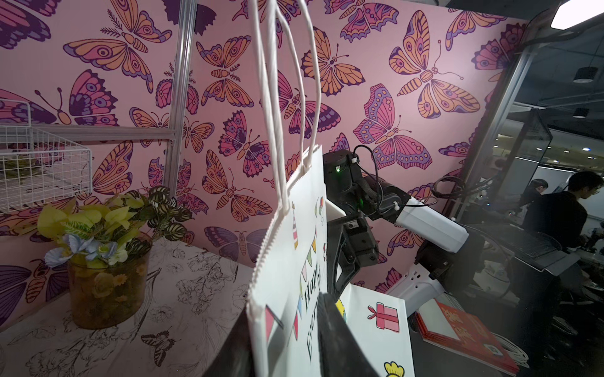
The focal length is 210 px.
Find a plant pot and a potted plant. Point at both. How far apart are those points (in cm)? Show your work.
Plant pot: at (105, 291), depth ≈ 47.8 cm
Potted plant: at (99, 238), depth ≈ 45.0 cm
Difference across the image ≈ 11.9 cm
Depth difference = 47.8 − 45.0 = 2.8 cm
Straight-line distance = √(difference across the image² + depth difference²) = √(11.9² + 2.8²) = 12.2 cm
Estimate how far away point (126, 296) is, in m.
0.513
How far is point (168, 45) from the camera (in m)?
0.699
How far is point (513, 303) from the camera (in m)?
0.979
